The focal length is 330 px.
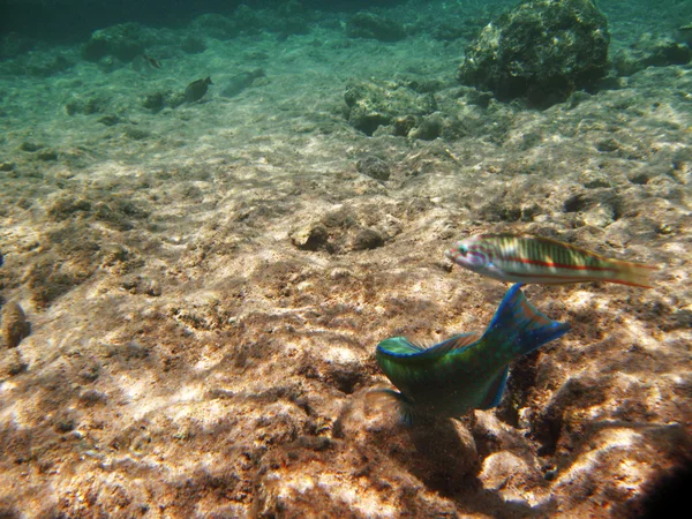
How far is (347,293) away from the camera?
3.14 meters

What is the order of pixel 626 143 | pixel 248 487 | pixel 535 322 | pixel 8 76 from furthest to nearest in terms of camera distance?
1. pixel 8 76
2. pixel 626 143
3. pixel 248 487
4. pixel 535 322

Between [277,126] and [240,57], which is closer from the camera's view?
[277,126]

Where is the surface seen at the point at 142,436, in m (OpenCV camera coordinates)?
(-1.34, 1.16, 2.19)

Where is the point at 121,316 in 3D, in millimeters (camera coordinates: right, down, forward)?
(-2080, 529, 3088)

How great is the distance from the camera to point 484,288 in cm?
306

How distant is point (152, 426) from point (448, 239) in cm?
318

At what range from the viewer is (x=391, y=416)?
2006 millimetres

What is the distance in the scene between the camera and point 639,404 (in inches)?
77.9

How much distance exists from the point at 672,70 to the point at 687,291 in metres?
10.8

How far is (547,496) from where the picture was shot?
1.86 metres

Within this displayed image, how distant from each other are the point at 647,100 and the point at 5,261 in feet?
40.0

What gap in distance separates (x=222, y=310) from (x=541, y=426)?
2721 mm

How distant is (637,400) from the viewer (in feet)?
6.57

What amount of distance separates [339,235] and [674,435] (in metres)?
3.13

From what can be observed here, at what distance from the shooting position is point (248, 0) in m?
31.7

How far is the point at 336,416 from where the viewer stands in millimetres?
2270

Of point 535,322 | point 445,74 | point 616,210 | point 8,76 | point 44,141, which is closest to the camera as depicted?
point 535,322

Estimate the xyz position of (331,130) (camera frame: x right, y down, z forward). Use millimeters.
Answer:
(-378, -3375, 8742)

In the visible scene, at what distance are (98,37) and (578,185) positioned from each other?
89.5ft

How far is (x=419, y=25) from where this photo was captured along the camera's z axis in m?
22.8

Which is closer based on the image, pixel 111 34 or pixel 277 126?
pixel 277 126

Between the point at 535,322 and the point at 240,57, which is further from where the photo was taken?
the point at 240,57
